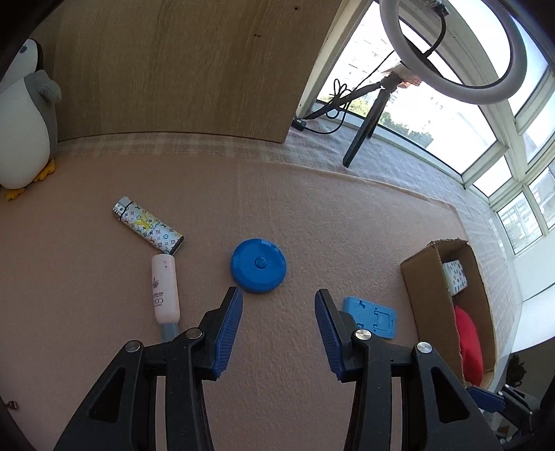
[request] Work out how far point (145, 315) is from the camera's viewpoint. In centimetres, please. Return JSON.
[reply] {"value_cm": 13.9}
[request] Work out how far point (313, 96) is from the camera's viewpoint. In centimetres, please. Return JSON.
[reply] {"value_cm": 32.6}
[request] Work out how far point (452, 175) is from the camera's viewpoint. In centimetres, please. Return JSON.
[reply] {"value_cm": 63.6}
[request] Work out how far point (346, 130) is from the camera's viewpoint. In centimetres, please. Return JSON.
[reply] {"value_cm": 41.4}
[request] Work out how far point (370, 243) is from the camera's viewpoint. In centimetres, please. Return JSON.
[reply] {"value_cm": 26.1}
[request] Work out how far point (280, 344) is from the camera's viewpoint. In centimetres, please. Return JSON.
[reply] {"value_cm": 16.6}
